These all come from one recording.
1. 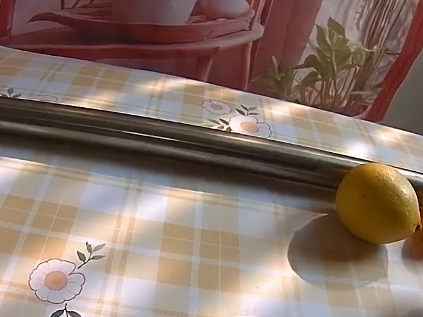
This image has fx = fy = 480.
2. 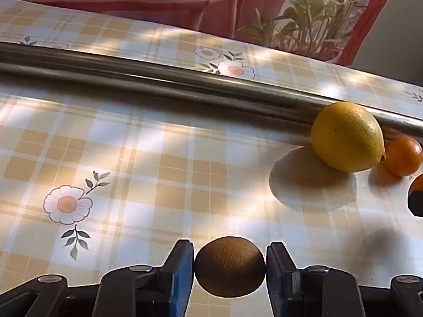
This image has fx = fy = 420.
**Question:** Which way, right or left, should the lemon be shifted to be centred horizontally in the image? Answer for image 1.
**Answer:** left

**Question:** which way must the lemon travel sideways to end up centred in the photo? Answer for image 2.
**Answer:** left

